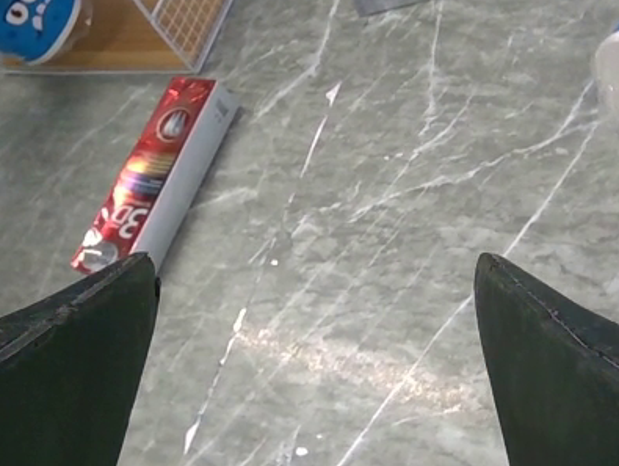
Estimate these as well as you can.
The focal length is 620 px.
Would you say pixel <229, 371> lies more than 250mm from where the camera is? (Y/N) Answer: Y
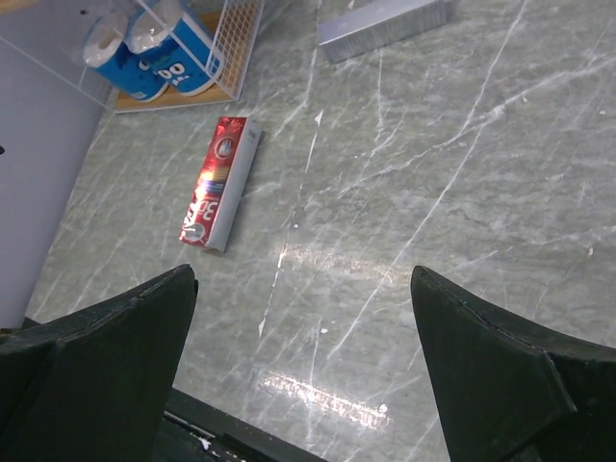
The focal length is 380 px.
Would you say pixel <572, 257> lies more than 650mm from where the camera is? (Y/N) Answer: N
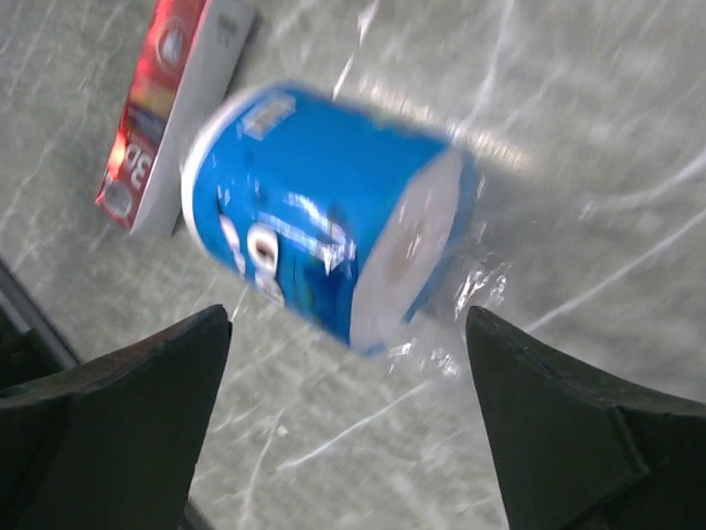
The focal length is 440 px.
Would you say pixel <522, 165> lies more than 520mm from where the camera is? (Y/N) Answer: N
